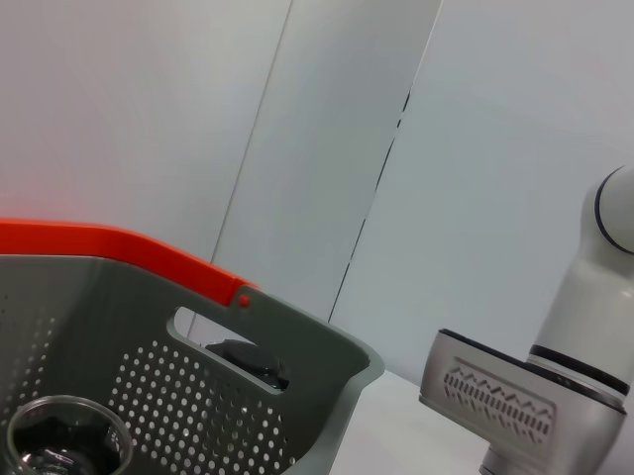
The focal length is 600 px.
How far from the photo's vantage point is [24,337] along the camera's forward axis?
0.44 meters

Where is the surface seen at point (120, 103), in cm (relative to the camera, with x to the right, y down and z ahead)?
(-14.6, -10.7, 46.7)

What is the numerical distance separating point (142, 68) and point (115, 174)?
87mm

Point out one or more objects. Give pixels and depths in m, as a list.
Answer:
- cup (64, 445): 0.397 m

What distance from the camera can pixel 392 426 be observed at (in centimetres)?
75.4

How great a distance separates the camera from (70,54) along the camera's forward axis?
1.366ft

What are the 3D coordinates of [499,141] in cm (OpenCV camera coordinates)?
(26.6, -14.2, 85.4)

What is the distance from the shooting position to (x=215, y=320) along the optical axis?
1.481ft

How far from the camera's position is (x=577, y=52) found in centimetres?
80.3

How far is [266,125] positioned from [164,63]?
6.63 inches

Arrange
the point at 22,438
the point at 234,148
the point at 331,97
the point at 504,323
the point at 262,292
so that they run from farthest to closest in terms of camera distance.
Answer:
the point at 504,323, the point at 331,97, the point at 234,148, the point at 262,292, the point at 22,438

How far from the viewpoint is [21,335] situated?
434 millimetres

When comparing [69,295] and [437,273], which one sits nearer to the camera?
[69,295]

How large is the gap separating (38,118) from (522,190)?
646 mm

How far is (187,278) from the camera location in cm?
46.1

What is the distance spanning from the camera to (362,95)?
797 millimetres

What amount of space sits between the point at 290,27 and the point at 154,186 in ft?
0.72

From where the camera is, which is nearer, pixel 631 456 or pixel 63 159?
pixel 63 159
